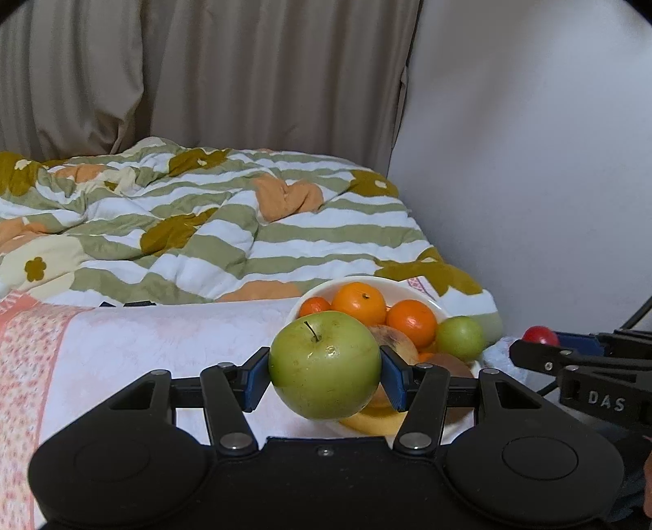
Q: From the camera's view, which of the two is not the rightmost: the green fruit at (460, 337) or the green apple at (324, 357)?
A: the green apple
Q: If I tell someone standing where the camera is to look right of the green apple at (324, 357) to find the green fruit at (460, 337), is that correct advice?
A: yes
